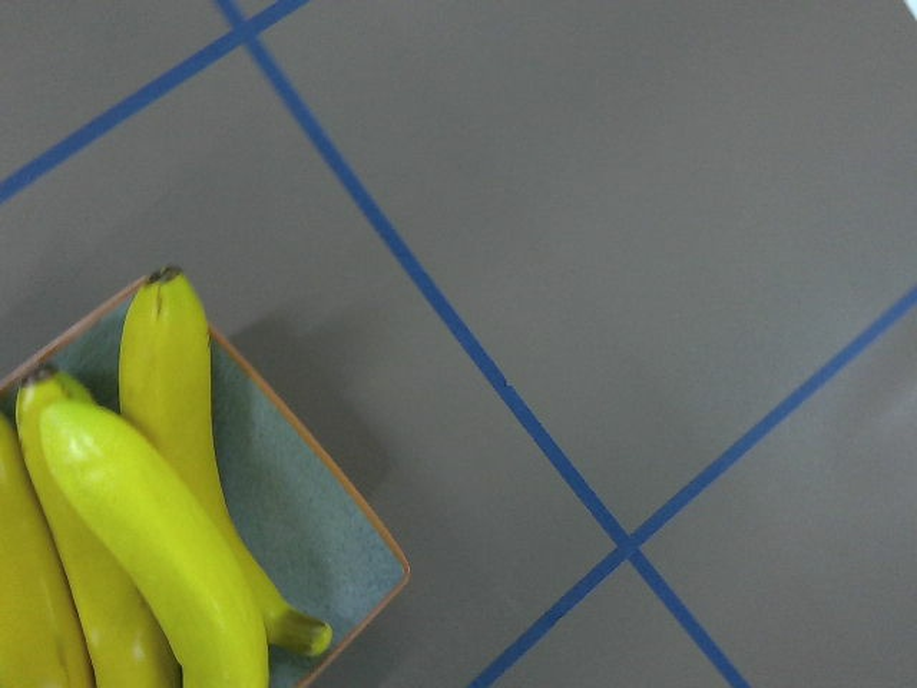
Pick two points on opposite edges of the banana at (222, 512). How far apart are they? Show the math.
True size ≈ 18.7 cm
Endpoints: (135, 293), (275, 644)
Apparent size = √((275 - 135)² + (644 - 293)²) = 378 px
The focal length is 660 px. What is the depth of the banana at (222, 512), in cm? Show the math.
Distance from the camera = focal length · true size / apparent size = 660 · 18.7 / 378 = 32.7 cm
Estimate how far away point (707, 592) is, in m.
0.443
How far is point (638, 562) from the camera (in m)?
0.436
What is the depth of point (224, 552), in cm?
31.1
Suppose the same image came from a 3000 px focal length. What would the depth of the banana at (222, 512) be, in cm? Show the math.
Distance from the camera = focal length · true size / apparent size = 3000 · 18.7 / 378 = 148.4 cm
